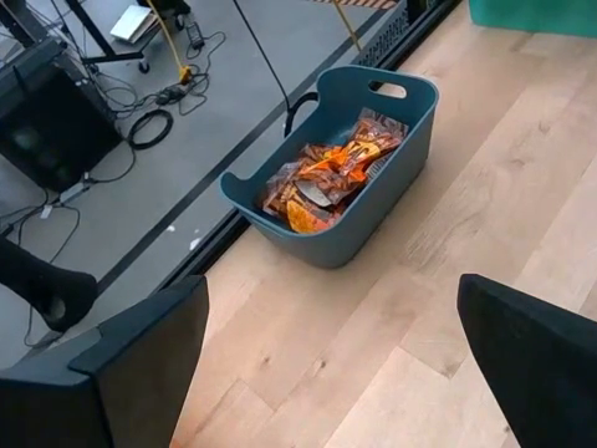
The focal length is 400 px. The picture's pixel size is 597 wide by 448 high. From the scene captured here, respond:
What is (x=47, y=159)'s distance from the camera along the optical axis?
211.0 centimetres

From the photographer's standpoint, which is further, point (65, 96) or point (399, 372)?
point (65, 96)

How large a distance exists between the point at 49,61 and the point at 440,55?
2147 millimetres

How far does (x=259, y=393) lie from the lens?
0.34m

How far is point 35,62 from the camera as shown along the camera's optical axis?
1967 mm

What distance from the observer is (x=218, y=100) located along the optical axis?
2293mm

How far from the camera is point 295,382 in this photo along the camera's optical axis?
1.099ft

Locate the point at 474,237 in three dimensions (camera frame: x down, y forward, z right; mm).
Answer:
(12, 363, 158)

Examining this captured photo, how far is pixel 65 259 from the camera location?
1.90 metres

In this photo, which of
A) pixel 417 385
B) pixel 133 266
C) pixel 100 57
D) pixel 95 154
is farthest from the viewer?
pixel 100 57

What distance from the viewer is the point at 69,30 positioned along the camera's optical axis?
3057 mm

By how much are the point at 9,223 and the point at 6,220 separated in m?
0.04

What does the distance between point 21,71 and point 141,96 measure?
0.75 meters

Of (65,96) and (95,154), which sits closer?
(65,96)

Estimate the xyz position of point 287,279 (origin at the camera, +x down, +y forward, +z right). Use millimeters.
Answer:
(54, 397, -11)

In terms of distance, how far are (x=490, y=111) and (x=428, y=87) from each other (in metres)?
0.11

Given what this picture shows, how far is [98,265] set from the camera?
70.45 inches
